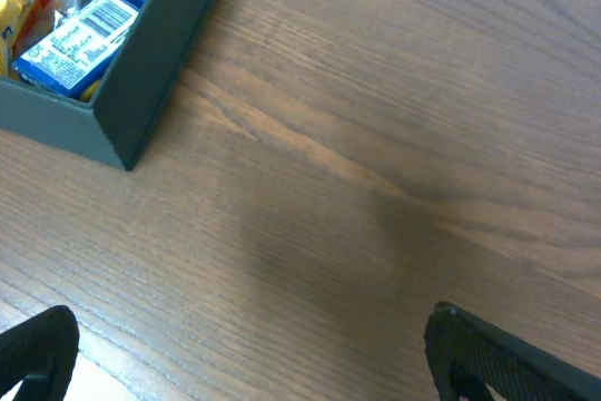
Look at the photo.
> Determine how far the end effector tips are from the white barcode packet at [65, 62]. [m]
0.177
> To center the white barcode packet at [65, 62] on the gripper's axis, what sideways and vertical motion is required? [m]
left by 0.100, then up by 0.057
